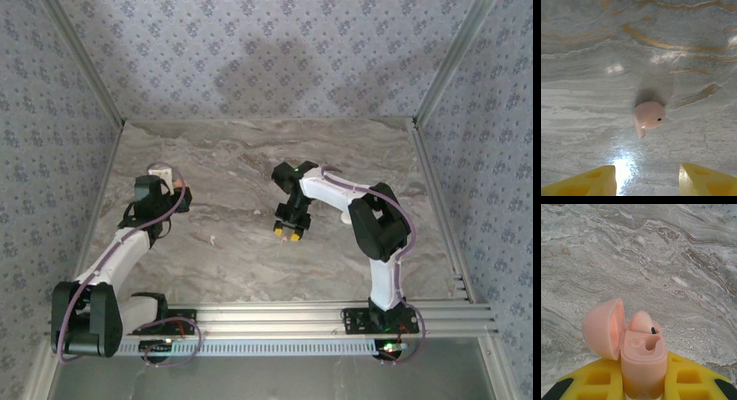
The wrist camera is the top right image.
[INFO] measured fingertip distance to the loose pink earbud located at <647, 116> (mm): 28
